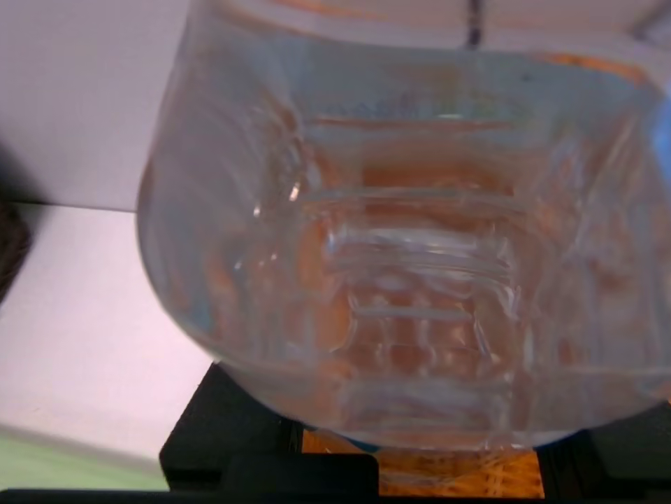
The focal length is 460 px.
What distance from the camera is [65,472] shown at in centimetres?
26.3

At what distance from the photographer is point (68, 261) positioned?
1.151 feet

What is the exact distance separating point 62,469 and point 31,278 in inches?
5.91

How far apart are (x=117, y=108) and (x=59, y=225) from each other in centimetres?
16.3

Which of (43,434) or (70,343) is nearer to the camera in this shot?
(43,434)

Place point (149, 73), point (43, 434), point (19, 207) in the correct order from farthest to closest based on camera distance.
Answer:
point (19, 207)
point (43, 434)
point (149, 73)

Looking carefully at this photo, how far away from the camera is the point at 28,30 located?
22.2cm

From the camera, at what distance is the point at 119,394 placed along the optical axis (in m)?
0.285

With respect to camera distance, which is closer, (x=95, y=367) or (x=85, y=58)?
(x=85, y=58)

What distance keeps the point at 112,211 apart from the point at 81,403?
0.488ft

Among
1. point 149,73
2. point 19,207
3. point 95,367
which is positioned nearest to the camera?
point 149,73

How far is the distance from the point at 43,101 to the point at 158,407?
0.186 metres

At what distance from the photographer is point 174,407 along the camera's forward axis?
27.2cm

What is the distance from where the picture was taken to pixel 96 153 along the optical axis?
301 mm

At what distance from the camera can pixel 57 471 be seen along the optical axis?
265 millimetres

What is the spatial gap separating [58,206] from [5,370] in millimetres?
135

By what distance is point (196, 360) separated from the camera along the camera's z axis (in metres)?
0.287

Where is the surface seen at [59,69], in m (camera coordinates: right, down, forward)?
(-0.139, -0.092, 0.240)

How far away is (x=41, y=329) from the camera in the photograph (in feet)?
1.059

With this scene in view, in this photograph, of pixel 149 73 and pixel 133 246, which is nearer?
pixel 149 73

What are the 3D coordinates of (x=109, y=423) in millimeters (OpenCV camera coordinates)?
(-133, 101, 276)

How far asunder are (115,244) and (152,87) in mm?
158

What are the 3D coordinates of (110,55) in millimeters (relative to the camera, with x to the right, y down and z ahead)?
(-106, -93, 222)
